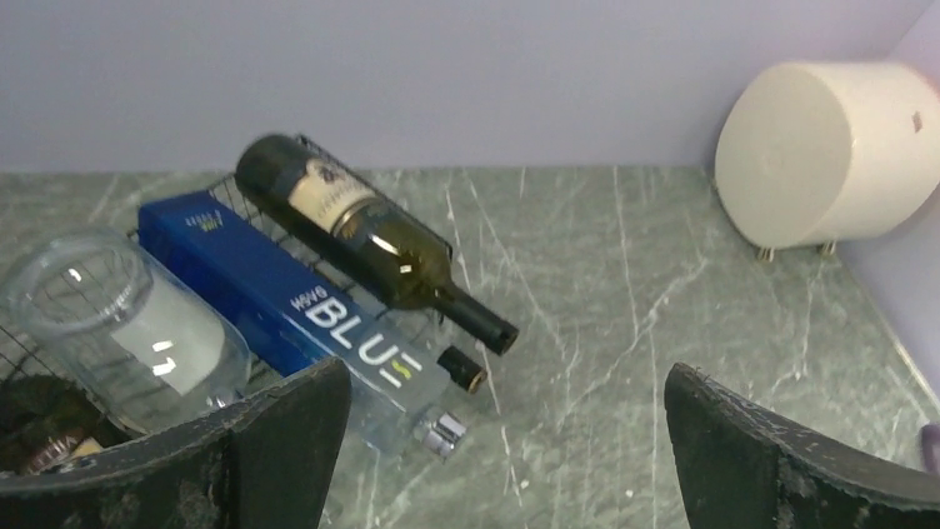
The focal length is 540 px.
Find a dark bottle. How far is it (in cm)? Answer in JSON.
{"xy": [348, 221], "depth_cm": 45.2}
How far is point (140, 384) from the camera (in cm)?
36.2
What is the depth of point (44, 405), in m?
0.420
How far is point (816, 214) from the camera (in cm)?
67.1
